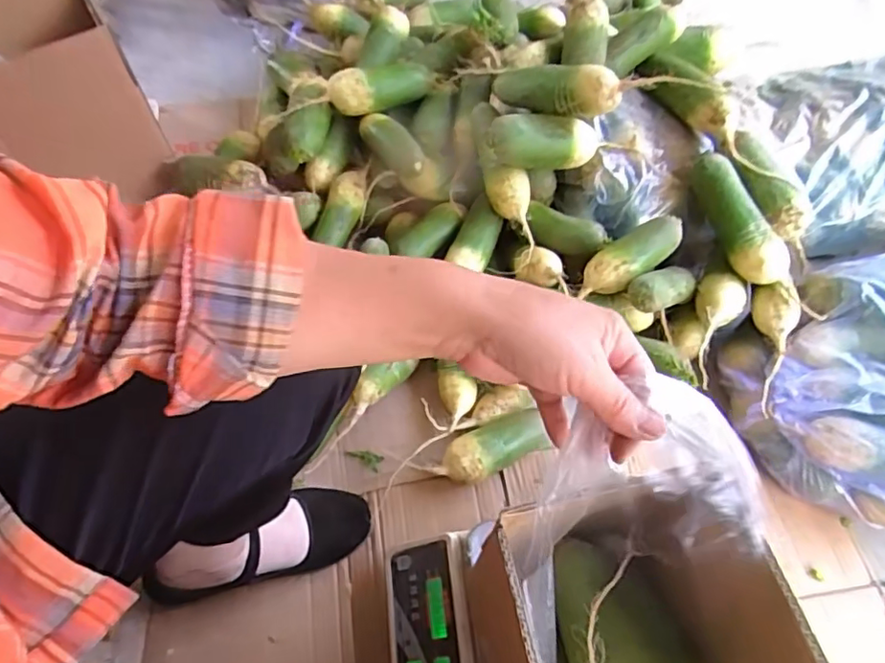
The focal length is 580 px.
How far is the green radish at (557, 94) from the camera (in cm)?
74.5
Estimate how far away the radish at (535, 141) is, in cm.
74.4
